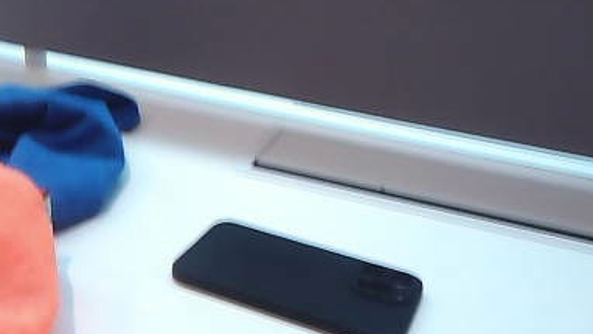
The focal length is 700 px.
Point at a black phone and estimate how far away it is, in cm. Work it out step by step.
Position in the image: (359, 302)
Opposite edges: (187, 249), (412, 317)
Apparent size = √((412 − 187)² + (317 − 249)²) = 235 px
Real size ≈ 16.2 cm
Depth = focal length × real size / apparent size = 700 × 16.2 / 235 = 48.3 cm
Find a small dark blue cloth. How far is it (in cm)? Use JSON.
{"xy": [56, 135], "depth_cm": 59.0}
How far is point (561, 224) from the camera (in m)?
0.603
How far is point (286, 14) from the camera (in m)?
0.706
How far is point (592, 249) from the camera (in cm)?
57.0
